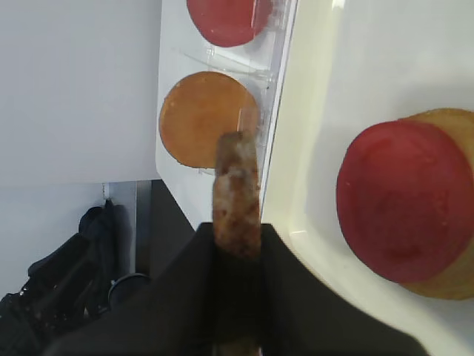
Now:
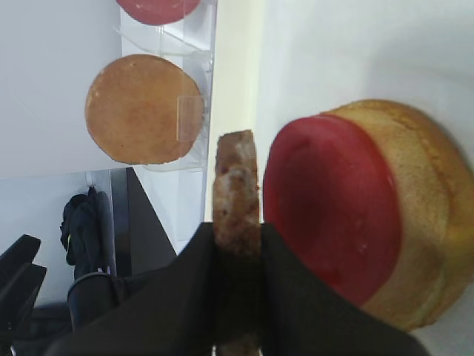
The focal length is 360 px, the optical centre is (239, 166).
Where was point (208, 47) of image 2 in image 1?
[268, 67]
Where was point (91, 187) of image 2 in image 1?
[108, 200]
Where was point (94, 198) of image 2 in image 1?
[111, 211]
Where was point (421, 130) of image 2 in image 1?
out of view
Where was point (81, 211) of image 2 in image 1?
[98, 223]
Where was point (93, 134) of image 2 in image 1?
[165, 139]
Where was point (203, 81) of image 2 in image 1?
[259, 97]
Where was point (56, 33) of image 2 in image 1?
[101, 51]
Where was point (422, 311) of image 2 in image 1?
out of view
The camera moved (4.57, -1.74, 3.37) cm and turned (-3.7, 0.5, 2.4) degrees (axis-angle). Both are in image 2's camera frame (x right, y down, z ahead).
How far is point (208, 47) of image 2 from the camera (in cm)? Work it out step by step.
Same point in image 1: (268, 67)
Lens distortion: small
Corrected for the turn = (268, 67) rotated by (3.7, -0.5, -2.4) degrees = (261, 40)
Shift in x = 261 - 208 = 53 px
Pixels from centre = 261 - 239 = 22 px
Depth = (focal length * move right - pixels from centre * move ahead) / shift = (360 * 4.57 - 22 * 3.37) / 53 = (1645.2 - 74.14) / 53 = 1571.06 / 53 = 29.6 cm
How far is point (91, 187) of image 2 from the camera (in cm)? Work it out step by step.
Same point in image 1: (108, 200)
Lens distortion: small
Corrected for the turn = (108, 200) rotated by (3.7, -0.5, -2.4) degrees = (106, 182)
Shift in x = 106 - 91 = 15 px
Pixels from centre = 106 - 239 = -133 px
Depth = (focal length * move right - pixels from centre * move ahead) / shift = (360 * 4.57 - (-133) * 3.37) / 15 = (1645.2 - (-448.21)) / 15 = 2093.41 / 15 = 139.6 cm
